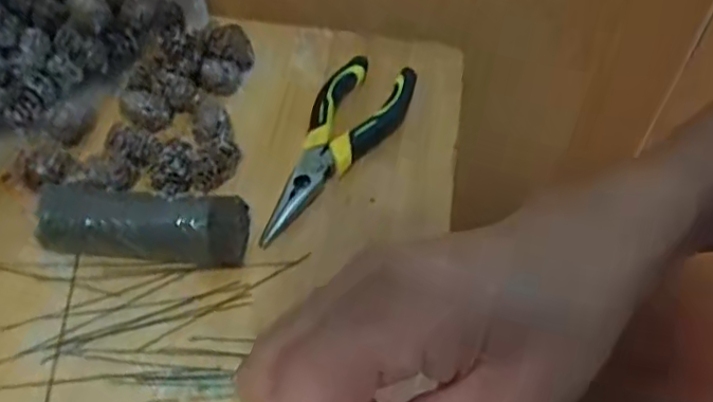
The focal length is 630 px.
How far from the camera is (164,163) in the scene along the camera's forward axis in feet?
1.17

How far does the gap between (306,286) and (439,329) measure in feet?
0.56

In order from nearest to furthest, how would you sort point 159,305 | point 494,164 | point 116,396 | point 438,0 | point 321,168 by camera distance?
point 116,396 → point 159,305 → point 321,168 → point 438,0 → point 494,164

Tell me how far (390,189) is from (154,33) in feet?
0.66

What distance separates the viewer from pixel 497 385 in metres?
0.17

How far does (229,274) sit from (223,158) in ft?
0.24

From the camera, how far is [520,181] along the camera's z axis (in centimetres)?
94.7

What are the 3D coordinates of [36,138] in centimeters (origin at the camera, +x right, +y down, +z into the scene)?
(-18.9, -3.7, 37.4)

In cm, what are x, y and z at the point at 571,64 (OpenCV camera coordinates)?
(23.4, -14.9, 69.0)

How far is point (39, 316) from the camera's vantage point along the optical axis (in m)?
0.31

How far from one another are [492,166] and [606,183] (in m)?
0.18

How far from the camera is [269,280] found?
0.33m

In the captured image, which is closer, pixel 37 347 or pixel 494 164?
pixel 37 347

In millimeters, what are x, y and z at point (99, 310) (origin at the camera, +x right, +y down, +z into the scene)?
(-128, 54, 315)

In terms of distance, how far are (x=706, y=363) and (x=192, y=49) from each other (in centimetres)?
86.5

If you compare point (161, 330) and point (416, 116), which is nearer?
point (161, 330)

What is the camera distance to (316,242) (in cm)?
34.2

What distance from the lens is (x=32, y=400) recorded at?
0.28 m

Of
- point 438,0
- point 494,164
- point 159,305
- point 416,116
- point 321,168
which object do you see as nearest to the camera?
point 159,305

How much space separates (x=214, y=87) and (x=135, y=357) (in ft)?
0.62

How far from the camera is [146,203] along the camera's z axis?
328 millimetres

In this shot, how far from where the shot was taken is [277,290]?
1.067ft

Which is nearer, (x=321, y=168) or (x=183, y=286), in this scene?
(x=183, y=286)
